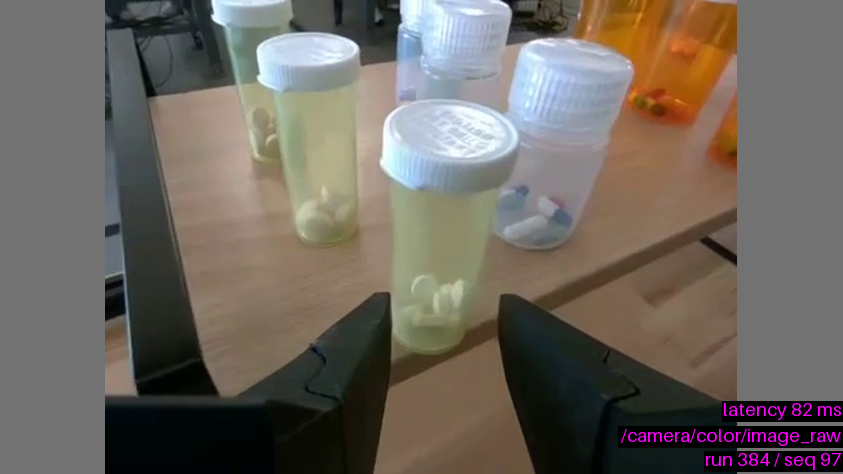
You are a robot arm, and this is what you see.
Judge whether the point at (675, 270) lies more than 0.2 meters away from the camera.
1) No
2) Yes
2) Yes
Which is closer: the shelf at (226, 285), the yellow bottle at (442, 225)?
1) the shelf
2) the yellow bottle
2) the yellow bottle
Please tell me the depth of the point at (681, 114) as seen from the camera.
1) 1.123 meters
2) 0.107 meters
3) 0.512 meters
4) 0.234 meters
4) 0.234 meters
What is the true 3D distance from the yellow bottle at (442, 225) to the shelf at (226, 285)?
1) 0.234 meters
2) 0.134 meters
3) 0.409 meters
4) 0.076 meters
4) 0.076 meters
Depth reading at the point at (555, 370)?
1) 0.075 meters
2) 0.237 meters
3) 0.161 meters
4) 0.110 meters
1) 0.075 meters
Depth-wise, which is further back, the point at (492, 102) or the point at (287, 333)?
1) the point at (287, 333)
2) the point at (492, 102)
2) the point at (492, 102)
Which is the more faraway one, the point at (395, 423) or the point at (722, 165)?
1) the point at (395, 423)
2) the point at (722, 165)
1) the point at (395, 423)
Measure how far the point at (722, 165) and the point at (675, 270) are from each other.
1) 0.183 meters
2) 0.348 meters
1) 0.183 meters
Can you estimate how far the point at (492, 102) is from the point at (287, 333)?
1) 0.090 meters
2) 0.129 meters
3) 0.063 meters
2) 0.129 meters
